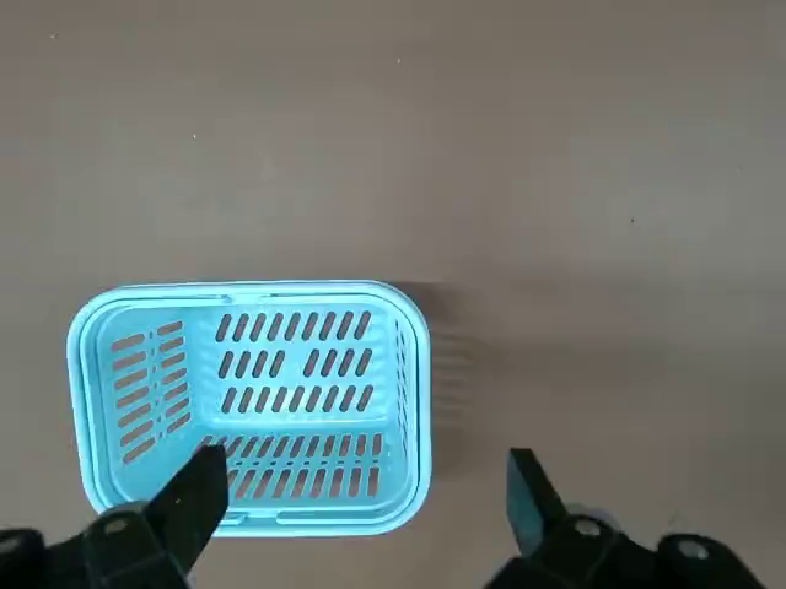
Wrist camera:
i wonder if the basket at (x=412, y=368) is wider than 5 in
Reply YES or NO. YES.
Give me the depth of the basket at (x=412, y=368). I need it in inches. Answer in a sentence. From the look of it, the basket at (x=412, y=368) is 16.8 in from the camera.
